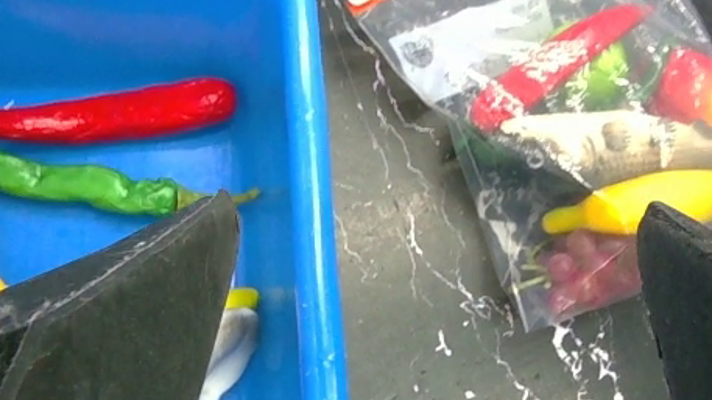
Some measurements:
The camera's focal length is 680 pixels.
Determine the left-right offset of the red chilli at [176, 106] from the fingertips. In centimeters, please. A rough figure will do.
Left 16 centimeters

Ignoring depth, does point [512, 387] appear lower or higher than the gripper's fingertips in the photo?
Lower

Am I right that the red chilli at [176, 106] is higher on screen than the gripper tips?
Yes

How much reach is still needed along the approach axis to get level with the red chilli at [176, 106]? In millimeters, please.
Roughly 180 millimeters

